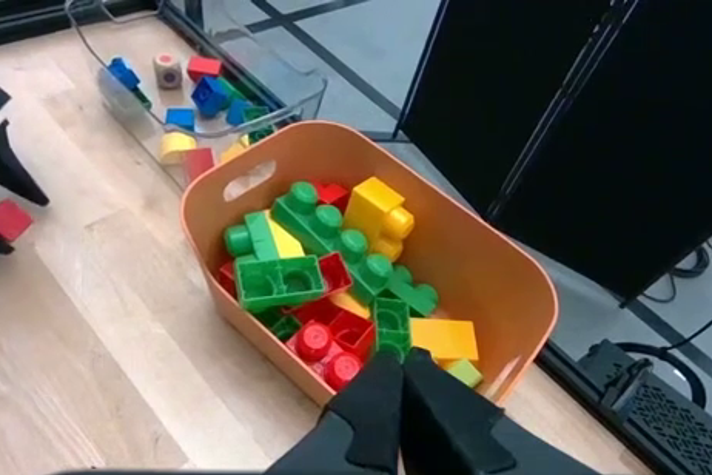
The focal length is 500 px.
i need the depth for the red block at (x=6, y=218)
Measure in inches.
17.7 in
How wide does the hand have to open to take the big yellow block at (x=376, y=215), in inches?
2.5 in
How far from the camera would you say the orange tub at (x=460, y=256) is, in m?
0.440 m
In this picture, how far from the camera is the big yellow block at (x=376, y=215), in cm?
43.9 cm
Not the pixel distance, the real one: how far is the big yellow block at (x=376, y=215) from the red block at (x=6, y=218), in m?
0.337 m
